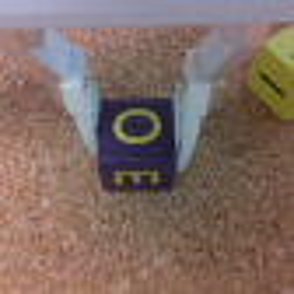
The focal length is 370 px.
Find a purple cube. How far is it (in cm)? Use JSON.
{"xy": [138, 152], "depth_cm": 16.4}
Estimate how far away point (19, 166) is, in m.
0.192
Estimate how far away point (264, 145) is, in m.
0.204
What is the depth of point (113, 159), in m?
0.163
